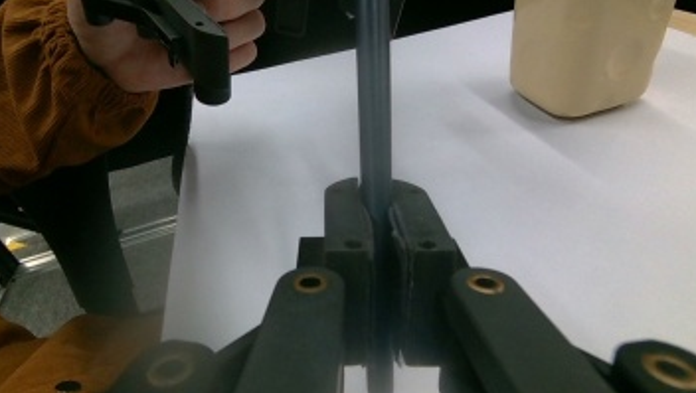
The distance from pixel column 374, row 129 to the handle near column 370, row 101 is 0.6cm.
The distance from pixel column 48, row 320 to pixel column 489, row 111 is 131.0cm.
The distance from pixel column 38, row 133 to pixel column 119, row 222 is 132.3cm.
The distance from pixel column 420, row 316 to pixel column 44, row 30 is 31.8cm.
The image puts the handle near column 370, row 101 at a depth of 8.8cm.
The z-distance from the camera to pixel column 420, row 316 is 7.8cm.
